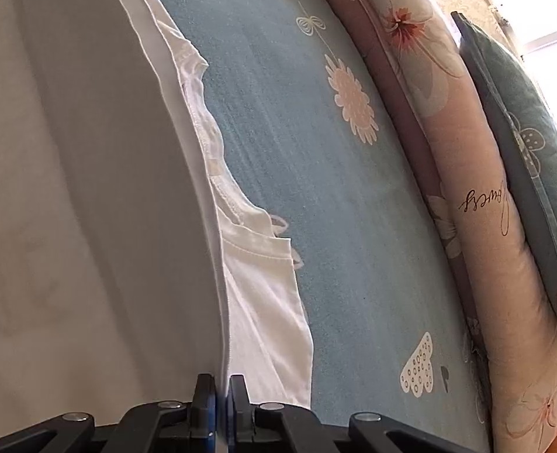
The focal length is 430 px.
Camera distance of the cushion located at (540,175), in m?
roughly 0.734 meters
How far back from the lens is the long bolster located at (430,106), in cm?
roughly 71.9 centimeters
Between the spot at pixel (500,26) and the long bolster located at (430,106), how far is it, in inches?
roughly 72.2 inches
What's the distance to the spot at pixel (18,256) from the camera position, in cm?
roughly 16.6 centimeters
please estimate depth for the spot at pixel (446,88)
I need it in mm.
roughly 702 millimeters
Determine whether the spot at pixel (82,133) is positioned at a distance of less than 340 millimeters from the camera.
yep
